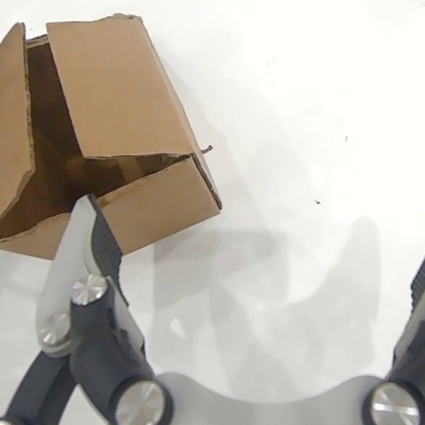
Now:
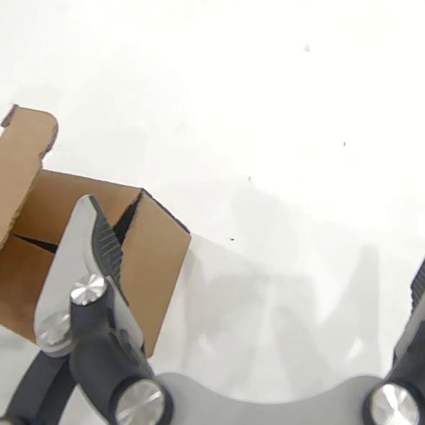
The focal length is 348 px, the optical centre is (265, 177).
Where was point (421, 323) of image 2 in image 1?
on the gripper
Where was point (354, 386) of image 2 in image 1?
on the gripper
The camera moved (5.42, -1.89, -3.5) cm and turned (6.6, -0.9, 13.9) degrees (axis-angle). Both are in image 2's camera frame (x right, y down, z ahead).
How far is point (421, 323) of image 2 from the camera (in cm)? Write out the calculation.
Match in image 1: it moves with the camera, so can't triangulate
Depth ≈ 7.7 cm
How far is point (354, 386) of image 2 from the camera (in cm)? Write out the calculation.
Match in image 1: it moves with the camera, so can't triangulate
Depth ≈ 6.0 cm
